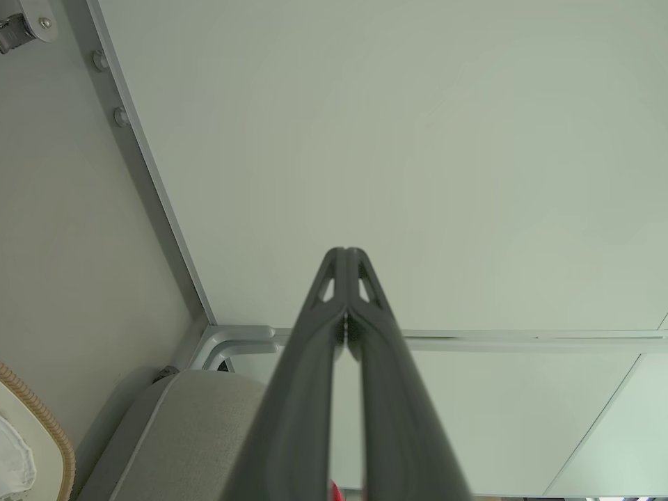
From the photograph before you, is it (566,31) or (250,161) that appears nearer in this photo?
(566,31)

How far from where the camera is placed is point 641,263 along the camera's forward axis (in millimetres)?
437

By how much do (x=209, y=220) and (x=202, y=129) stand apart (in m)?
0.132

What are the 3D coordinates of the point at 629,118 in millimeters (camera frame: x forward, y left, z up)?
(344, -316, 141)

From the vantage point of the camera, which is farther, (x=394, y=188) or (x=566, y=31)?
(x=394, y=188)

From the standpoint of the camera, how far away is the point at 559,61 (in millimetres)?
325

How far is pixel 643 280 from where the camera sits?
0.450 metres

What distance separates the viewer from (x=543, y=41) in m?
0.317

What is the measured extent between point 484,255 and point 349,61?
301mm

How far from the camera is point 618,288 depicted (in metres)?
0.463

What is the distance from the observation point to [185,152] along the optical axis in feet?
1.437

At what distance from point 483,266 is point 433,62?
0.897 ft

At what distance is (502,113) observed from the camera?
14.18 inches

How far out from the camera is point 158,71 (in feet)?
1.257

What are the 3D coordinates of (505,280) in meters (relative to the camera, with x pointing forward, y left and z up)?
(0.481, -0.245, -0.043)

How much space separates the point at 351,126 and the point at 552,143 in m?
0.227

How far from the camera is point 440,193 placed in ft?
1.384

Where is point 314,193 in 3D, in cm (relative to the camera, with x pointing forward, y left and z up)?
(44.6, 2.4, 7.6)

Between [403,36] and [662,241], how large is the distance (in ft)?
1.357

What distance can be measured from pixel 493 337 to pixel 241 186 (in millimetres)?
447
